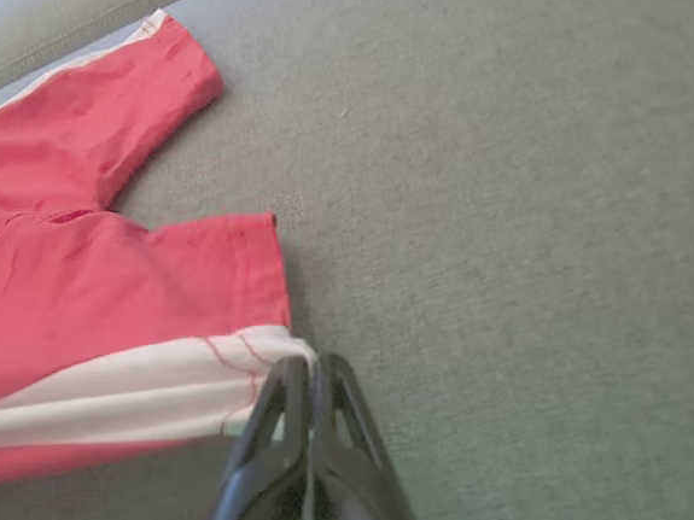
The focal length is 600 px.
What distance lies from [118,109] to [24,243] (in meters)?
0.11

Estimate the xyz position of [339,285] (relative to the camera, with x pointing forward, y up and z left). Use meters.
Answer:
(0.220, -0.010, 0.003)

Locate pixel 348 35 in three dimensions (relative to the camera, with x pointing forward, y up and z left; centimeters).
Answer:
(31.5, 11.3, 0.0)

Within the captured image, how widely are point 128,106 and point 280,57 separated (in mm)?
88

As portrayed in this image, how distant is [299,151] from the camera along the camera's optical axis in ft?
0.88

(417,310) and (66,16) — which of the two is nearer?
(417,310)

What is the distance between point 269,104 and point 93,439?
0.20 meters

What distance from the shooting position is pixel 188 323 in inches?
7.40

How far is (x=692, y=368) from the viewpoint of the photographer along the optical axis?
0.559ft

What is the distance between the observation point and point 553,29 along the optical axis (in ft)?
0.88

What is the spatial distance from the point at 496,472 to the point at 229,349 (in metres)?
0.09

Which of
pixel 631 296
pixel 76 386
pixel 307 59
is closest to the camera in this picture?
pixel 76 386

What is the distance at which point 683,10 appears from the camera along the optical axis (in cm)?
25.2

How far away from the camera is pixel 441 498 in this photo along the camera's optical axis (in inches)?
6.74

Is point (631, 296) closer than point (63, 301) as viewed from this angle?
Yes

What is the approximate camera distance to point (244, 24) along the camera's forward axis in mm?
368

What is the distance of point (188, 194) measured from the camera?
27.6 cm

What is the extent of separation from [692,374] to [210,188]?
200 millimetres

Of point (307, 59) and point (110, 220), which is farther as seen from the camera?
point (307, 59)

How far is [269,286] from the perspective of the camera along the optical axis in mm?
203

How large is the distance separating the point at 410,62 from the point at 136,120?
0.14 meters

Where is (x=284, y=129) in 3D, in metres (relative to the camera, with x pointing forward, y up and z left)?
(0.281, 0.060, 0.030)

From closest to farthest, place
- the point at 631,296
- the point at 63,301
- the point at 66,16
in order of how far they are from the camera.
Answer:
the point at 631,296, the point at 63,301, the point at 66,16
